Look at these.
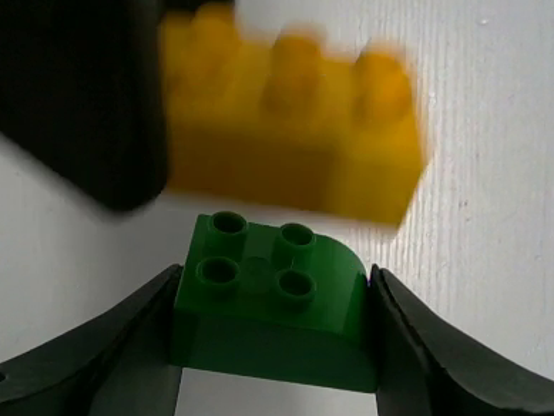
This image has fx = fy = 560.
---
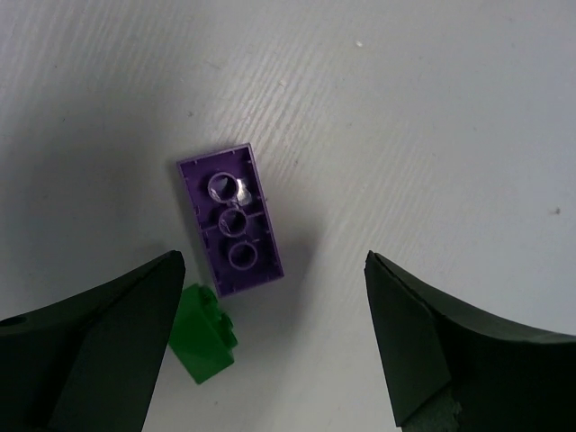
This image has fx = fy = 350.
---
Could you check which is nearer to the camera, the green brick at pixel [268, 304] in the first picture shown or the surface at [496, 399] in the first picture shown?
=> surface at [496, 399] in the first picture shown
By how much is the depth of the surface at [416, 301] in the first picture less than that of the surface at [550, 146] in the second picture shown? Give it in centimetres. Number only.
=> 10.5
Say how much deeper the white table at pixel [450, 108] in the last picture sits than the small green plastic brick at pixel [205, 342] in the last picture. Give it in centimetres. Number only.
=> 4.3
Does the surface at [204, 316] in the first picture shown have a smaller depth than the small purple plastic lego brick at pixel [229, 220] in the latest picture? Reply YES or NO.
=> YES
